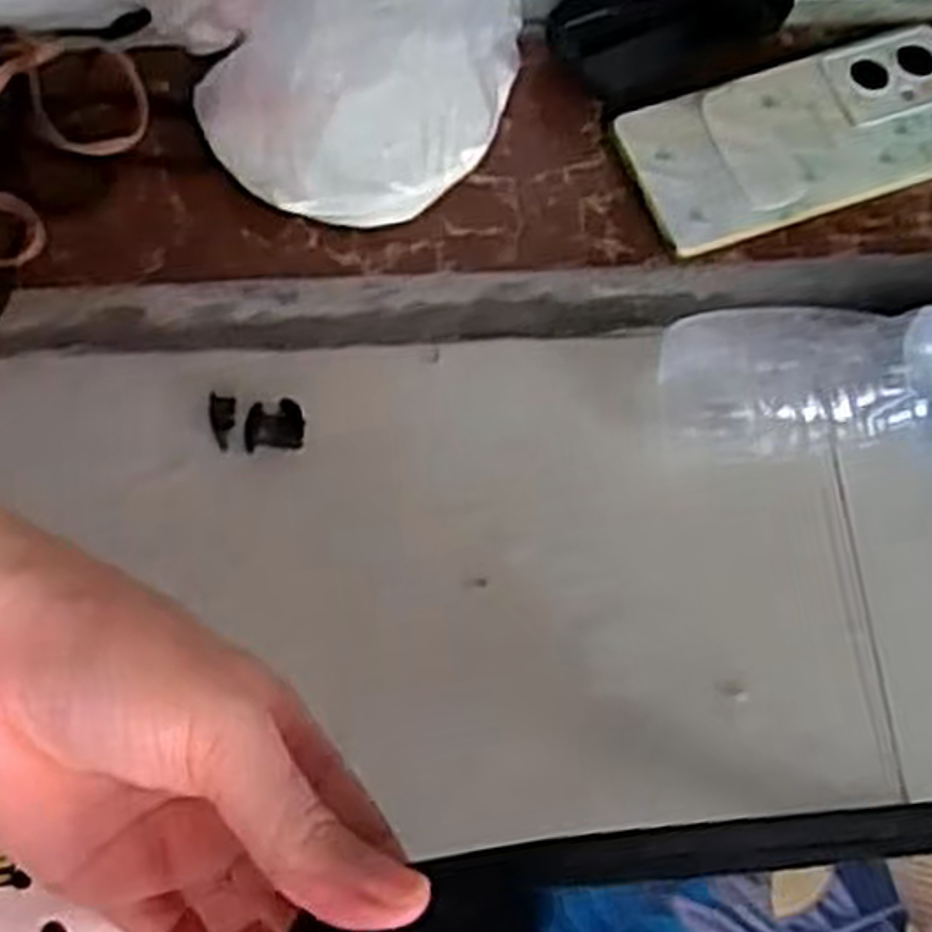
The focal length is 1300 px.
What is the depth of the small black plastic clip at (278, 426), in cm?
55.2
